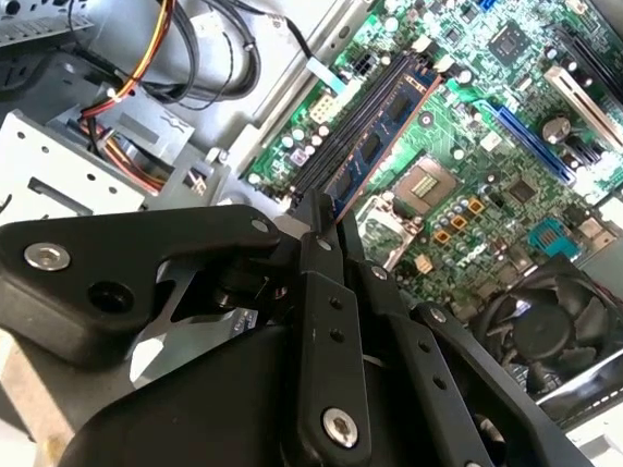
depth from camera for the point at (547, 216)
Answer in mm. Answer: Depth: 365 millimetres.
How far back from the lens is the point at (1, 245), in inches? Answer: Around 2.7 inches.
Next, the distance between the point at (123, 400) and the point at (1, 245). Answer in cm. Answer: Around 3.2 centimetres.
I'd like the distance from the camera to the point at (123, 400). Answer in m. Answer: The depth is 0.061 metres.
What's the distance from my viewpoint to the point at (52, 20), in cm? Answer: 25.0 centimetres, roughly.
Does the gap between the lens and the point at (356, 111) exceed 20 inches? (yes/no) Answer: No.
